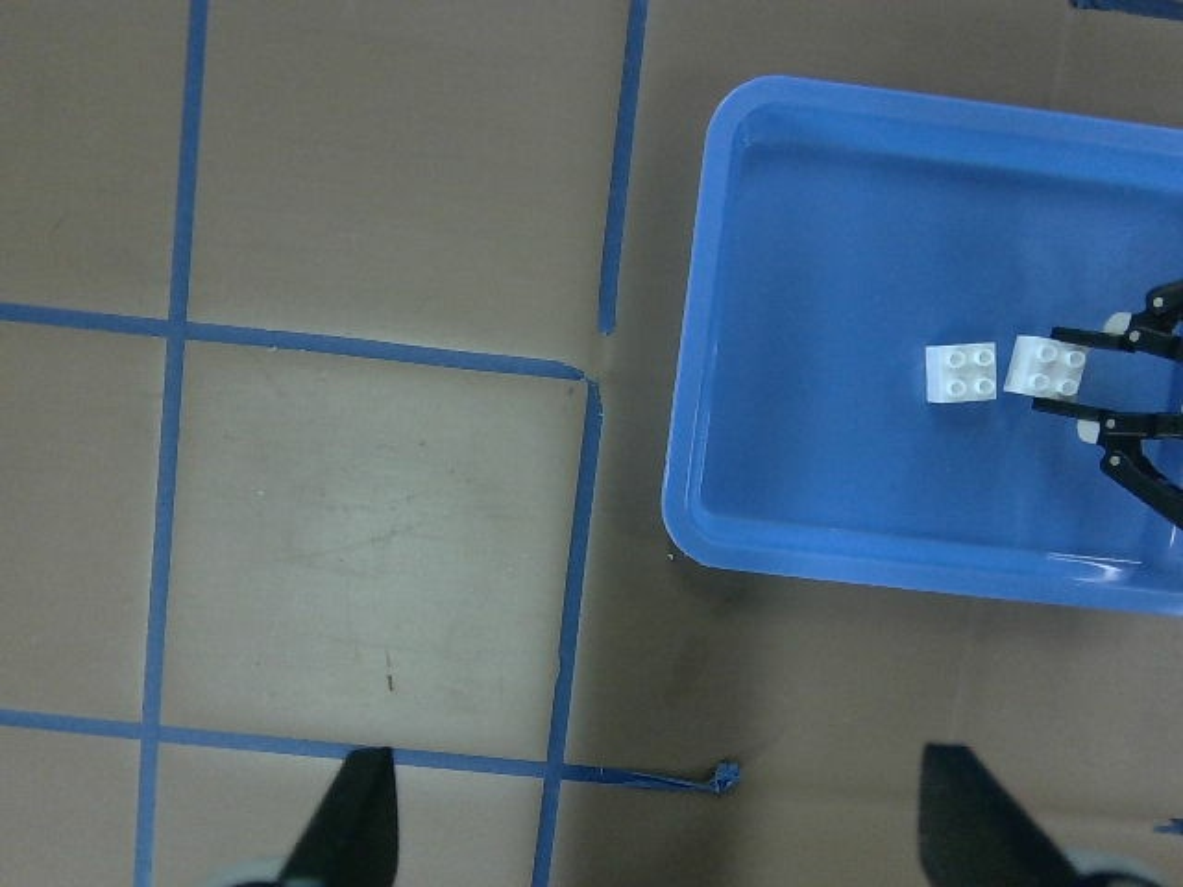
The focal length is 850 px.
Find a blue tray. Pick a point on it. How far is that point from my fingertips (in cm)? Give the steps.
Where the fingertips would meet: pixel (662, 753), depth ≈ 16.0 cm
Blue tray: pixel (877, 226), depth ≈ 49.1 cm
Forward = object depth - fingertip depth = 49.1 - 16.0 = 33.1 cm
Right of the fingertips ≈ 14.7 cm
Down from the fingertips ≈ -18.2 cm
Distance = √(forward² + right² + down²) = √(33.1² + 14.7² + (-18.2)²) = 40.5 cm
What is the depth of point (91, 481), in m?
0.499
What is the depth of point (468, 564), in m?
0.508
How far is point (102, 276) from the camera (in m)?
0.489
